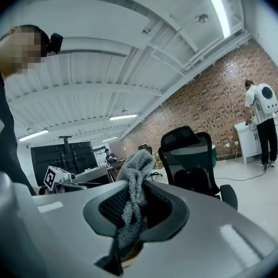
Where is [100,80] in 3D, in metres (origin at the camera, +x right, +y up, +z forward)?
(-0.898, 1.376, 1.579)

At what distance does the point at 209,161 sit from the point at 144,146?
2.17 m

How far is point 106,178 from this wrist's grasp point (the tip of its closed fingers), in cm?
82.4

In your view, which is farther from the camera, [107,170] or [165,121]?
[165,121]

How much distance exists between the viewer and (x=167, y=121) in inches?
118.93

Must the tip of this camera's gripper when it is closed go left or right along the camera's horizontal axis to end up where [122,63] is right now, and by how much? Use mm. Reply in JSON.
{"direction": "left", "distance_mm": 349}

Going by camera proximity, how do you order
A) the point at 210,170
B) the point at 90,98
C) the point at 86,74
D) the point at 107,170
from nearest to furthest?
1. the point at 210,170
2. the point at 107,170
3. the point at 86,74
4. the point at 90,98

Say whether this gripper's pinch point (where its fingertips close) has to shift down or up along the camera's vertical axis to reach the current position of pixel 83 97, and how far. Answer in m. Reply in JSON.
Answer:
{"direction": "up", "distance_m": 1.180}

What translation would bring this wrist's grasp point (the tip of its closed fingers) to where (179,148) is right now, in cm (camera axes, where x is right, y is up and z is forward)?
(37.9, -3.1, 60.4)

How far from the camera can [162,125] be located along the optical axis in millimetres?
3218

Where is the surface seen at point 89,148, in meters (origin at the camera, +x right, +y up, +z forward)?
(-1.090, -0.195, 1.624)

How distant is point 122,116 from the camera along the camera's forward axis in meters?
2.99

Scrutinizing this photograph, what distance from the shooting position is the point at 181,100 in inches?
92.52

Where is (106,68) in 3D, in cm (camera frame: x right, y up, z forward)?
(-69.4, 147.5, 134.6)

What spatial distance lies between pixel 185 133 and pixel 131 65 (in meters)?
1.89

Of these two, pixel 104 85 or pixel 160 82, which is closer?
pixel 104 85

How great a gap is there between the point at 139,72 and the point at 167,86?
1.33 metres

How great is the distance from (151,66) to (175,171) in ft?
7.58

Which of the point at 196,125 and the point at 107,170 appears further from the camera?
the point at 196,125

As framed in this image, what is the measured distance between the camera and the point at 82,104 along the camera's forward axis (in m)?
2.08

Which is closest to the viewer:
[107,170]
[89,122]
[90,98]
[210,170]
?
[210,170]

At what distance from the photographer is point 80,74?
3.954 ft

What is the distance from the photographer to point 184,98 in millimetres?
2256

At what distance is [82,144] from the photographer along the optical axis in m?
1.54

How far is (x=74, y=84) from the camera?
1328mm

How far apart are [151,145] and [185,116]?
86.87 inches

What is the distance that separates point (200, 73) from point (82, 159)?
3.59 meters
